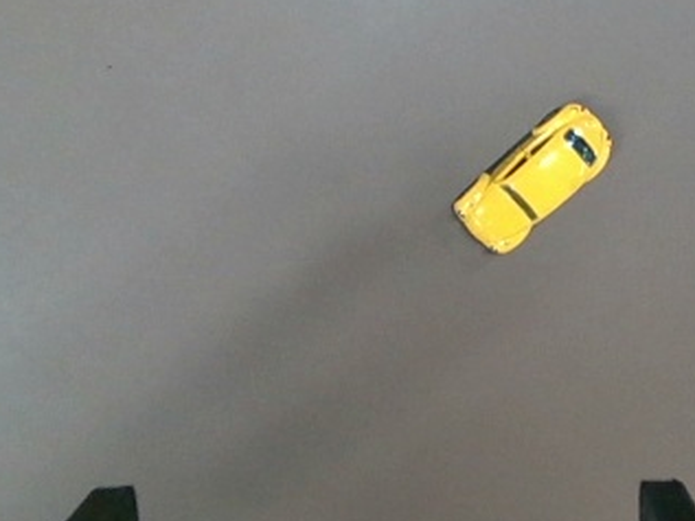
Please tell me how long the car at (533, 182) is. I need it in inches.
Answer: 4.3 inches
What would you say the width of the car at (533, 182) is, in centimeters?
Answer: 4.6 centimeters
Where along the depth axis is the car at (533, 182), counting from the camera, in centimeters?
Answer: 52.0 centimeters
